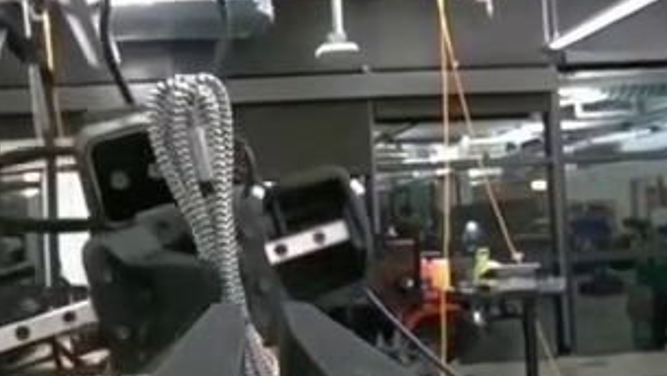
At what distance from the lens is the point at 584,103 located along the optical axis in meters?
5.323

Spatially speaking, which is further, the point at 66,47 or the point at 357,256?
the point at 66,47

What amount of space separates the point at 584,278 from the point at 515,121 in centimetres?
117.2

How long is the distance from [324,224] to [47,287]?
129 mm

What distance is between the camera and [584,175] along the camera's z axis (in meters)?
5.270

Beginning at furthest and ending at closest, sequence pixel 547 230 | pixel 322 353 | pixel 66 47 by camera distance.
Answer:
1. pixel 547 230
2. pixel 66 47
3. pixel 322 353

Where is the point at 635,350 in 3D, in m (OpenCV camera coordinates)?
(2.035, 1.130, 5.286)

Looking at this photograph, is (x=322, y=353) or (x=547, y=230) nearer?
(x=322, y=353)

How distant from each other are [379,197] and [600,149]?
62.07 inches

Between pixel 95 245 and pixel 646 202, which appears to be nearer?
pixel 95 245

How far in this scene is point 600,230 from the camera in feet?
17.227

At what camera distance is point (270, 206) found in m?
0.329

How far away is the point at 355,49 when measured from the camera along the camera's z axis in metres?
4.984

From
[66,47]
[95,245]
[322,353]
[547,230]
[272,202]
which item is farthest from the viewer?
[547,230]

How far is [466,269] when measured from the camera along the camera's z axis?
397.5 centimetres

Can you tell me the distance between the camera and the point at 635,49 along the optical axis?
5.397 metres

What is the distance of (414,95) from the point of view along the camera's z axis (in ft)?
16.731

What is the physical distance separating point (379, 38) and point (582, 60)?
4.648ft

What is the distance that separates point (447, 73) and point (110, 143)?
16.338ft

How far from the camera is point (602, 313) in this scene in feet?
17.024

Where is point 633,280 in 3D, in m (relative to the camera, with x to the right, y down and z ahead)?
(1.998, 0.642, 5.257)

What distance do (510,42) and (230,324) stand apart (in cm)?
540.8

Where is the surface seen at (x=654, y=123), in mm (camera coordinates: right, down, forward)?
(2174, -437, 5407)
